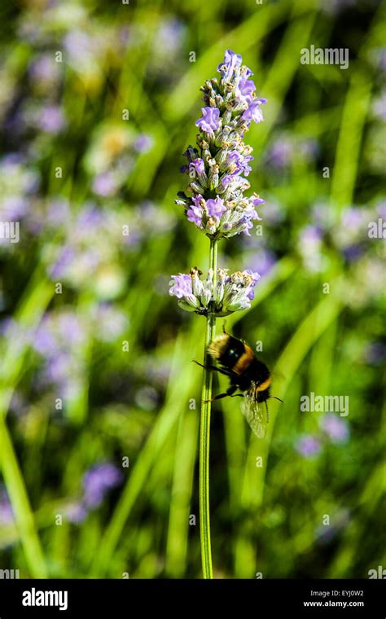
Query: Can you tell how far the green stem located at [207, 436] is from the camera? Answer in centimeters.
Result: 15.9 centimetres
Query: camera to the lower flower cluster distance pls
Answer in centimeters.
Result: 16.5 centimetres
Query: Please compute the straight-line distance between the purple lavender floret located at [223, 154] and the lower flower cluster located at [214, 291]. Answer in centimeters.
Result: 2.8 centimetres
